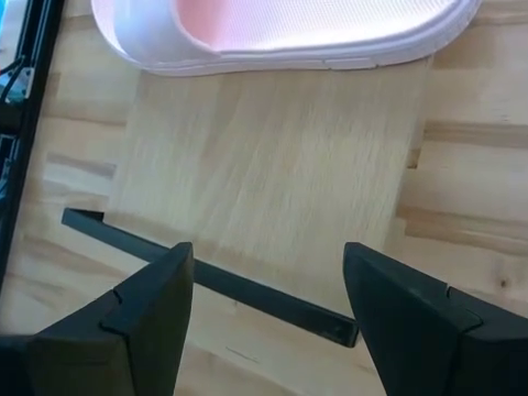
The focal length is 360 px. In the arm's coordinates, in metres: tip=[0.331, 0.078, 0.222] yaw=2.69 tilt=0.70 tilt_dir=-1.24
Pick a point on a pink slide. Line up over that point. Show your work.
Pink slide: at (183, 37)
Spot straight below the gripper: (395, 245)
Offset right in the image: about -0.074 m
Offset up in the image: about 0.113 m
Image right, in the arm's axes = (cos(yaw), sin(yaw)) = (cos(2.69), sin(2.69)) = (-0.900, 0.436)
Image up, in the arm's axes = (-sin(yaw), cos(yaw)) = (-0.436, -0.900)
Move = offset right * image right + offset up * image up = -0.074 * (-0.900, 0.436) + 0.113 * (-0.436, -0.900) = (0.017, -0.134) m
Target = tip + move = (0.331, 0.078) + (0.017, -0.134) = (0.348, -0.056) m
Distance to move = sqrt(0.017^2 + (-0.134)^2) = 0.135 m
Already lined up (within 0.02 m)? 0.135 >= 0.02, so no
